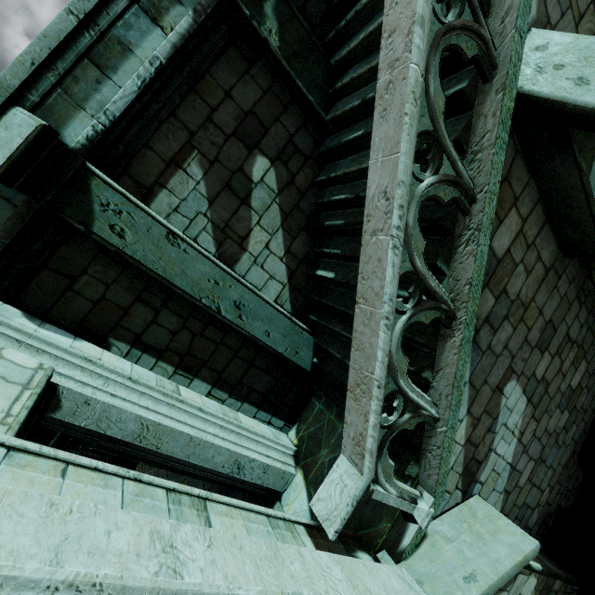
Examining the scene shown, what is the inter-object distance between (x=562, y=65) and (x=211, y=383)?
5.38 m

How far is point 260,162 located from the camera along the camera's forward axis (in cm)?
435

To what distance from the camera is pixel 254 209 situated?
4441 mm

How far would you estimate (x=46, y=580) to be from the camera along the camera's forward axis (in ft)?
3.83

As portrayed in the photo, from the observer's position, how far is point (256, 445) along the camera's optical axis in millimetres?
4355

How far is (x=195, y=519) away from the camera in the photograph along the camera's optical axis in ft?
7.06

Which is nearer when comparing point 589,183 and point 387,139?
point 387,139

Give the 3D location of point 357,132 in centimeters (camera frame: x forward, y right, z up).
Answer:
(392, 79, 217)

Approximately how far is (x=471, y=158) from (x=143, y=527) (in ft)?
12.1

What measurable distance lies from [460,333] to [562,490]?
5764 millimetres

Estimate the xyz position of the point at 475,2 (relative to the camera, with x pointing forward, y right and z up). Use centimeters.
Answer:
(227, 136, 225)

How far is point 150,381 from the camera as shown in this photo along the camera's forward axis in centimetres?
371

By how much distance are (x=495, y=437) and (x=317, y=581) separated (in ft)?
10.7

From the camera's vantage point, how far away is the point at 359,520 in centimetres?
361

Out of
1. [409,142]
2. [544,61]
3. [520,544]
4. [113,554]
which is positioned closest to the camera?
[113,554]

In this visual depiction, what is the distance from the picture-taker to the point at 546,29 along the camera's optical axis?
2910mm

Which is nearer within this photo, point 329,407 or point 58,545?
point 58,545

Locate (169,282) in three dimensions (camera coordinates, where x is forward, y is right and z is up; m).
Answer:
(3.86, -1.66, 0.20)

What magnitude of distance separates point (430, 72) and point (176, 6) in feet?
10.1

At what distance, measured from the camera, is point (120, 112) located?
3295 millimetres

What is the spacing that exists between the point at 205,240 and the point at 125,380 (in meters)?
2.05

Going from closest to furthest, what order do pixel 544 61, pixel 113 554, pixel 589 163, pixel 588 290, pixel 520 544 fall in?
pixel 113 554, pixel 544 61, pixel 589 163, pixel 520 544, pixel 588 290

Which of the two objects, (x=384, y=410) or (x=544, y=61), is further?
(x=384, y=410)
